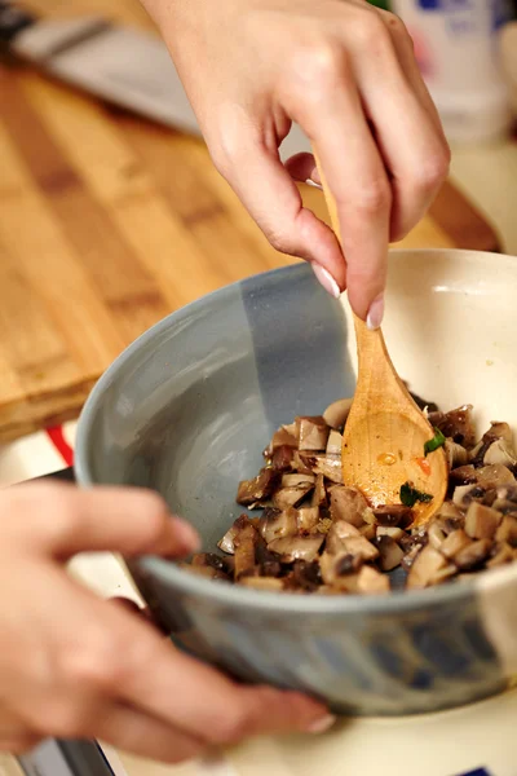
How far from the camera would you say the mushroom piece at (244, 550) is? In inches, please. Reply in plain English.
The mushroom piece at (244, 550) is at a depth of 25.8 inches.
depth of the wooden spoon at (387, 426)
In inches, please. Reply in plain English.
Looking through the camera, the wooden spoon at (387, 426) is about 27.5 inches away.
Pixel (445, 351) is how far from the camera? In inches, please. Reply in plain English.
The depth at pixel (445, 351) is 28.8 inches.
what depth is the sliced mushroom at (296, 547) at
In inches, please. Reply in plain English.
By my estimate, the sliced mushroom at (296, 547) is 25.8 inches from the camera.
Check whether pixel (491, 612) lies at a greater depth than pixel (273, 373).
No.
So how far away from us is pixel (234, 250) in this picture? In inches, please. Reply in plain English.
Along the camera's viewing axis, pixel (234, 250) is 36.8 inches out.
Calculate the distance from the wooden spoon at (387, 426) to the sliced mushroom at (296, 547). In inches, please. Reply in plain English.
Between the wooden spoon at (387, 426) and the sliced mushroom at (296, 547), the distance is 3.2 inches.
